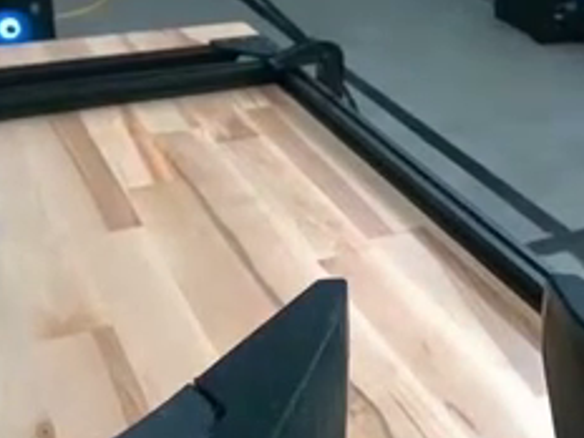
Operator: Of the two, the surface at x=81, y=41 and the surface at x=220, y=240, which is closest to the camera?
Robot: surface at x=220, y=240
Operator: From the camera's point of view, which is nearer: the surface at x=358, y=71 or the surface at x=275, y=303?
Robot: surface at x=275, y=303
Operator: Which has the larger distance to the camera, the surface at x=492, y=89 or the surface at x=104, y=137?
Robot: surface at x=492, y=89
Operator: Checking: how far is the surface at x=207, y=419 from my camera right now in cm?
Robot: 7.0
